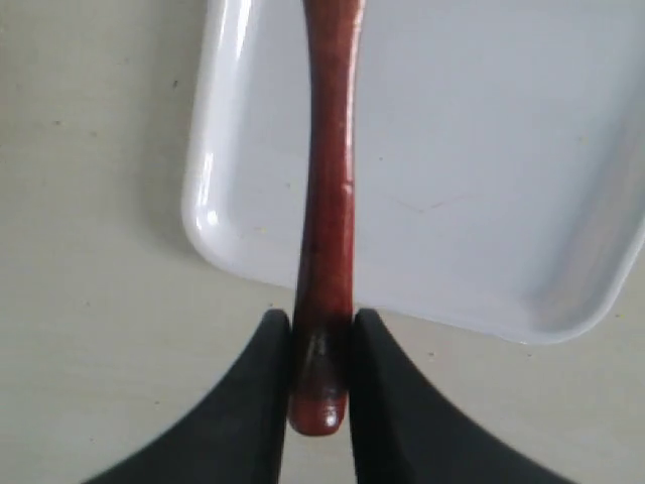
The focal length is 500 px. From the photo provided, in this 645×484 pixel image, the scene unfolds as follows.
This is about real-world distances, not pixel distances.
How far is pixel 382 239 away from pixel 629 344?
12.9cm

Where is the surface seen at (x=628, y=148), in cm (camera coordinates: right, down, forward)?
(12.8, -3.0, 20.8)

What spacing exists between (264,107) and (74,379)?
17.5 centimetres

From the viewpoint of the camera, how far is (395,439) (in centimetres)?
7.1

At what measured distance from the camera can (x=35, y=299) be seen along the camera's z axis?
0.811 feet

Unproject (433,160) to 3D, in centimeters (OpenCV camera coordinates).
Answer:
(4.9, -2.6, 21.4)

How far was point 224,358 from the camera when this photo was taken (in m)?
0.253

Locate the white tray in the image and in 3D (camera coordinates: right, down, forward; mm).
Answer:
(484, 152), at (70, -29, 212)

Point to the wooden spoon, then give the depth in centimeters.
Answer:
(329, 203), 10.6 centimeters

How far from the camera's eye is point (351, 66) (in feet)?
0.341

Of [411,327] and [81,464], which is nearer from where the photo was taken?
[411,327]

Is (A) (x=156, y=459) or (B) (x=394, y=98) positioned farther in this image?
(B) (x=394, y=98)

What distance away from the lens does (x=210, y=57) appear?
0.203 m

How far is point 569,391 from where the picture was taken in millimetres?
248

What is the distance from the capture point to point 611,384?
0.245 metres

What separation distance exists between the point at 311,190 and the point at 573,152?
15.0 cm

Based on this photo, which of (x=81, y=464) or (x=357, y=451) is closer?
(x=357, y=451)

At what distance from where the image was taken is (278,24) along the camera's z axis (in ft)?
0.658

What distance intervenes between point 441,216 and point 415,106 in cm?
5.0
